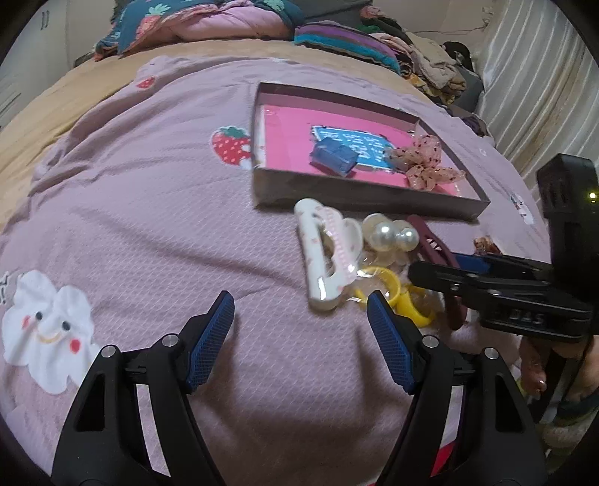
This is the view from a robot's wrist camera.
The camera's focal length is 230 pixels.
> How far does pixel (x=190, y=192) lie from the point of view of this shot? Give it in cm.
18 centimetres
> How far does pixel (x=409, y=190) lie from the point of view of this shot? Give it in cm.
19 centimetres
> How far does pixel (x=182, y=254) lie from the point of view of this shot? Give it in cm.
14 centimetres
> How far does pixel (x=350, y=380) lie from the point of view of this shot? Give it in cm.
12 centimetres
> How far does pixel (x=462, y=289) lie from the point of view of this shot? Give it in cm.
11 centimetres
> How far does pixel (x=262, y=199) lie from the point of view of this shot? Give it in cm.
18 centimetres
